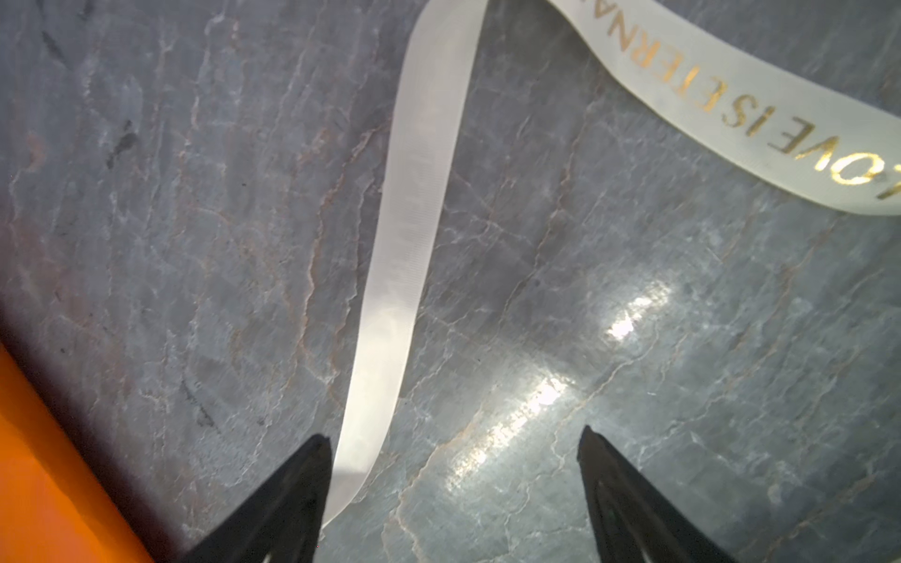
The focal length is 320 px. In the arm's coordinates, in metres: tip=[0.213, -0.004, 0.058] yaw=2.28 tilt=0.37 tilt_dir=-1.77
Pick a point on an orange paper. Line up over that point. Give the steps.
Orange paper: at (82, 514)
Going straight down, the gripper lands at: (476, 372)
Offset right in the image ≈ -0.222 m
Offset up in the image ≈ -0.094 m
Image right, in the arm's axes = (cos(yaw), sin(yaw)) = (cos(2.28), sin(2.28)) = (-0.651, 0.759)
Image up, in the arm's axes = (-sin(yaw), cos(yaw)) = (-0.759, -0.651)
Move = offset right * image right + offset up * image up = -0.222 * (-0.651, 0.759) + (-0.094) * (-0.759, -0.651) = (0.216, -0.107) m
Target = tip + move = (0.213, -0.004) + (0.216, -0.107) = (0.429, -0.111) m
Length of the move = sqrt(0.216^2 + (-0.107)^2) = 0.241 m
Lined up before moving (within 0.02 m)? 0.241 >= 0.02, so no
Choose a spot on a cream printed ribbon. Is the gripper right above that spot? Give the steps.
Cream printed ribbon: at (802, 135)
Going straight down, the gripper lands at: (476, 372)
Offset right in the image ≈ 0.105 m
Offset up in the image ≈ 0.089 m
Image right, in the arm's axes = (cos(yaw), sin(yaw)) = (cos(2.28), sin(2.28)) = (-0.651, 0.759)
Image up, in the arm's axes = (-sin(yaw), cos(yaw)) = (-0.759, -0.651)
Move = offset right * image right + offset up * image up = 0.105 * (-0.651, 0.759) + 0.089 * (-0.759, -0.651) = (-0.136, 0.022) m
Target = tip + move = (0.213, -0.004) + (-0.136, 0.022) = (0.077, 0.018) m
Length of the move = sqrt((-0.136)^2 + 0.022^2) = 0.138 m
Lined up (within 0.02 m)? 0.138 >= 0.02, so no
